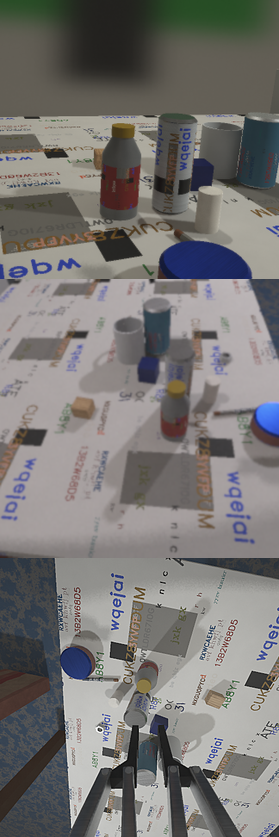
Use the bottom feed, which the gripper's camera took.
Work out which of the block at (158, 721) and the bottle at (146, 676) is closer to the camera.
Answer:
the bottle
Which one is farther, camera-wise: the can at (137, 709) or pixel (263, 768)?
Answer:
pixel (263, 768)
How far into the scene is the pencil at (100, 679), counting from the camera (m)? Roughly is fine.
Answer:
~0.46 metres
Depth reading at the cylinder at (116, 699) (m)? Roughly is fine.
Answer:
~0.43 metres
Identify the one closer to the camera: pixel (50, 573) or pixel (179, 714).
Answer:
pixel (179, 714)
What's the as-the-crow-flies distance from the block at (158, 721) to the cylinder at (116, 699) (m)? Roughly is fine.
Answer:
~0.14 metres
Going by depth from the camera, is pixel (98, 688) the nearer one relative to pixel (25, 652)? Reply YES or NO.
Answer:
YES
